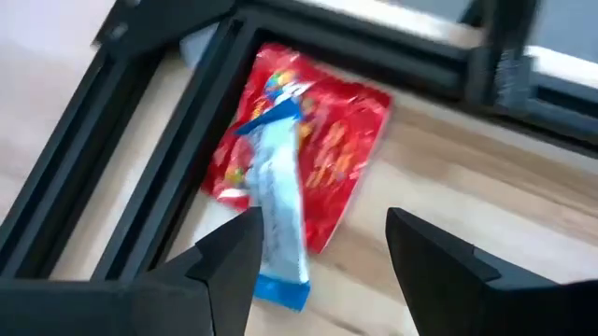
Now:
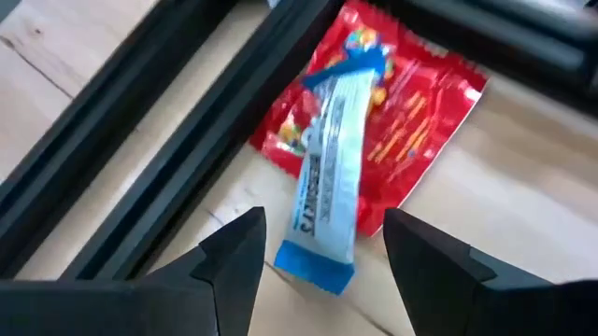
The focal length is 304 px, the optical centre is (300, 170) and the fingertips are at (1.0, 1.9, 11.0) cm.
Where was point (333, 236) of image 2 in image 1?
[286, 262]
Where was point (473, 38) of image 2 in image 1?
[372, 66]
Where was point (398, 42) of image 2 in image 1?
[311, 79]
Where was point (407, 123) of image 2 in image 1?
[334, 148]
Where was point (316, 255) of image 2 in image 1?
[273, 279]
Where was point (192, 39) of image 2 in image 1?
[128, 98]
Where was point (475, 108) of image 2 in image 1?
[387, 125]
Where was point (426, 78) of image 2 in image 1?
[342, 107]
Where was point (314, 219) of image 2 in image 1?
[268, 249]
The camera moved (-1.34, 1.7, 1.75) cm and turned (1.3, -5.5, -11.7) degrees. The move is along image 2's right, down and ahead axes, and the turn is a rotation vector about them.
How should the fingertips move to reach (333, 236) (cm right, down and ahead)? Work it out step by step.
Match in image 1: (286, 262)
Lens distortion: small
Without the rotation = (286, 262) rotated by (-1.3, 5.5, 11.7) degrees = (296, 267)
Disparity in x = 296 − 333 = -37 px
Pixels from centre = 296 − 300 = -4 px
Depth = (focal length × move right − pixels from centre × move ahead) ÷ disparity = (304 × (-1.34) − (-4) × 1.75) ÷ (-37) = (-407.36 − (-7)) ÷ (-37) = -400.36 ÷ (-37) = 10.8 cm
Right of the camera = (x − centre x) × depth ÷ focal length = (333 − 300) × 10.8 ÷ 304 = 1.2 cm
Down from the camera = (y − centre y) × depth ÷ focal length = (236 − 170) × 10.8 ÷ 304 = 2.3 cm
From the fingertips = (right, down, depth) − fingertips = (1.2, 2.3, 10.8) − (1.0, 1.9, 11.0) = (0.2, 0.4, -0.2) cm
Between the fingers? yes
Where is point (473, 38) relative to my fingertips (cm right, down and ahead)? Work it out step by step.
Match in image 1: (372, 66)
Lens distortion: small
Without the rotation = (372, 66) rotated by (-1.3, 5.5, 11.7) degrees = (422, 91)
Disparity in y = 91 − 38 = 53 px
Pixels from centre = 91 − 170 = -79 px
Depth = (focal length × move down − pixels from centre × move ahead) ÷ disparity = (304 × 1.7 − (-79) × 1.75) ÷ 53 = (516.8 − (-138.25)) ÷ 53 = 655.05 ÷ 53 = 12.4 cm
Right of the camera = (x − centre x) × depth ÷ focal length = (473 − 300) × 12.4 ÷ 304 = 7.1 cm
Down from the camera = (y − centre y) × depth ÷ focal length = (38 − 170) × 12.4 ÷ 304 = -5.4 cm
From the fingertips = (right, down, depth) − fingertips = (7.1, -5.4, 12.4) − (1.0, 1.9, 11.0) = (6.1, -7.3, 1.4) cm
Between the fingers? no
